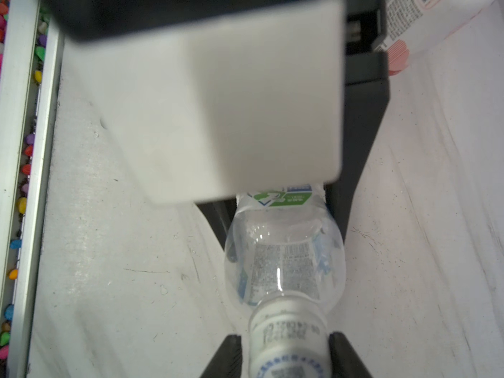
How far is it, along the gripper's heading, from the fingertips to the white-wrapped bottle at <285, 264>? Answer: About 2.5 cm.
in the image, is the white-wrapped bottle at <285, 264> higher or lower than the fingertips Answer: Higher.
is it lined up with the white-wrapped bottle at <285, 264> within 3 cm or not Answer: Yes.
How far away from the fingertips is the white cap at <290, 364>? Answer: About 1.7 cm.
